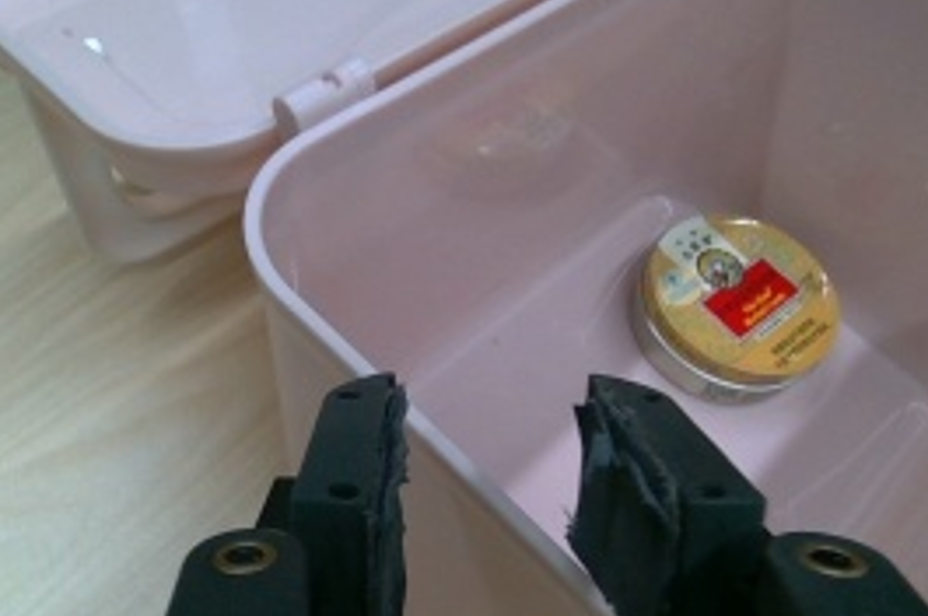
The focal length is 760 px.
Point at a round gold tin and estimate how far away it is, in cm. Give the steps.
Position in the image: (733, 295)
Endpoints: (635, 309), (838, 309)
Size in the image = 838 − 635 = 203 px
Real size ≈ 7.2 cm
Depth = focal length × real size ÷ size in the image = 760 × 7.2 ÷ 203 = 27.0 cm
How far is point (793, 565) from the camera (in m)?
0.069
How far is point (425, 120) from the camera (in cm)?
16.3
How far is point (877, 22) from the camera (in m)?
0.227
